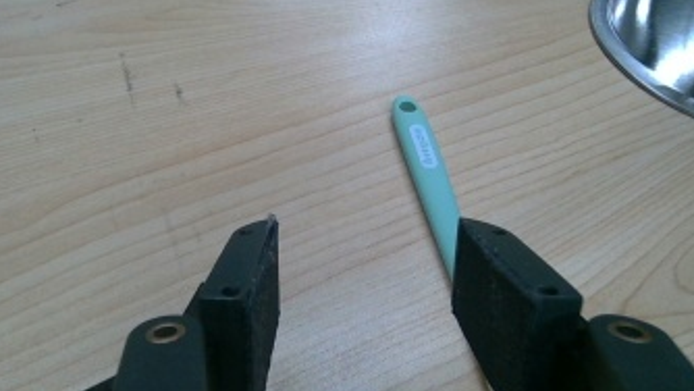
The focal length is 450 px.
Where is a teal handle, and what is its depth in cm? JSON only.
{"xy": [418, 146], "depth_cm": 18.8}
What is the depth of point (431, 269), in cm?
16.6
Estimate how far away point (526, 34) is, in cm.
24.5
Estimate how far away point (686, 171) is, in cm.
19.6
